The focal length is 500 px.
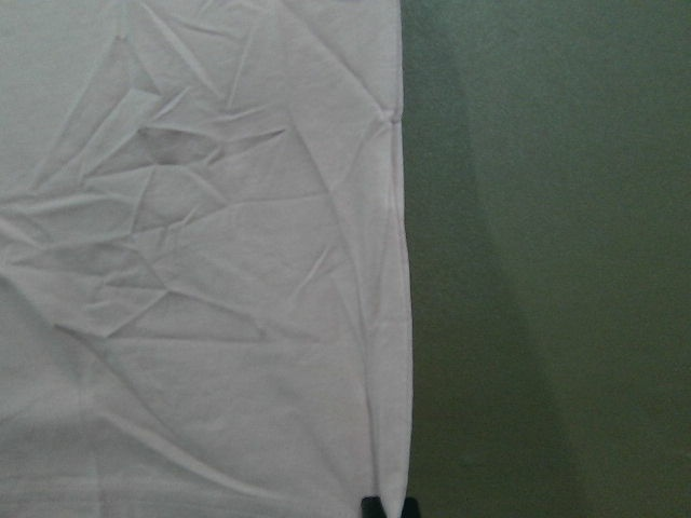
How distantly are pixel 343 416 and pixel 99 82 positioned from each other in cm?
16.9

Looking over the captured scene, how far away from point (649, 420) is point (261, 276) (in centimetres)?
15.0

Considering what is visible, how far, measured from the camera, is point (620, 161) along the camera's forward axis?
18.2cm

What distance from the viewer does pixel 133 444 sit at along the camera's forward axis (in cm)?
19.7

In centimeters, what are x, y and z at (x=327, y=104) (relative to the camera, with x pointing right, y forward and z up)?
(-0.8, 19.7, 6.1)

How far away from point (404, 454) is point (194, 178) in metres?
0.13

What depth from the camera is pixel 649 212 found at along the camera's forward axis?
18.0 cm

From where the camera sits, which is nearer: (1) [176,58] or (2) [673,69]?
(2) [673,69]

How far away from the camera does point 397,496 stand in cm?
15.2

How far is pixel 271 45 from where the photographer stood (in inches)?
7.96

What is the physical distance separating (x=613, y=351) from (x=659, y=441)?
3.5 centimetres

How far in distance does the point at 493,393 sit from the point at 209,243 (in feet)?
0.40

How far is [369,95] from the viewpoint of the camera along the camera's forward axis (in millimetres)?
196

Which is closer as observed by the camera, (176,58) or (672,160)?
(672,160)

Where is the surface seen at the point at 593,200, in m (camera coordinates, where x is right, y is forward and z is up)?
(0.090, 0.183, 0.021)

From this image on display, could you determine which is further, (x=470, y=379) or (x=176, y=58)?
(x=176, y=58)

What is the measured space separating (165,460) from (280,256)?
0.09 metres

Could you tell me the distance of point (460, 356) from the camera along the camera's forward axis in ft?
0.61

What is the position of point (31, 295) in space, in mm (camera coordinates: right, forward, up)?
(-131, 207, -16)

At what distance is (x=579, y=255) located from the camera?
0.597 ft

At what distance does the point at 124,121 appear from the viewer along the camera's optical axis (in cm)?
20.6
